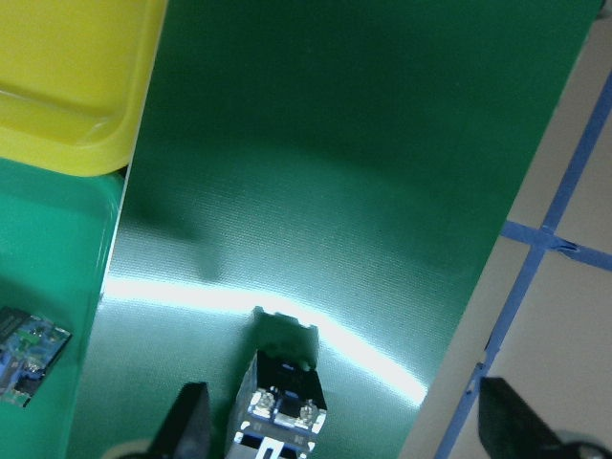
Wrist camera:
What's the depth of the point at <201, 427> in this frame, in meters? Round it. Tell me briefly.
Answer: The point at <201, 427> has a depth from the camera of 0.14 meters.
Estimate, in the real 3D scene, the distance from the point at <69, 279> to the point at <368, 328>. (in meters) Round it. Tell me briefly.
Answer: Straight-line distance, the point at <69, 279> to the point at <368, 328>: 0.17 meters.
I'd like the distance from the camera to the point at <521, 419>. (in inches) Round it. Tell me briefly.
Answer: The camera sees the point at <521, 419> at a depth of 5 inches.
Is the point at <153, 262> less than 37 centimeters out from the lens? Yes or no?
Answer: Yes.
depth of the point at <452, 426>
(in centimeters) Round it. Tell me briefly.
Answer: From where the picture was taken, the point at <452, 426> is about 30 centimeters away.
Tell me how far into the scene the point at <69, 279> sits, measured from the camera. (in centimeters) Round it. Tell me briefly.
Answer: From where the picture was taken, the point at <69, 279> is about 25 centimeters away.
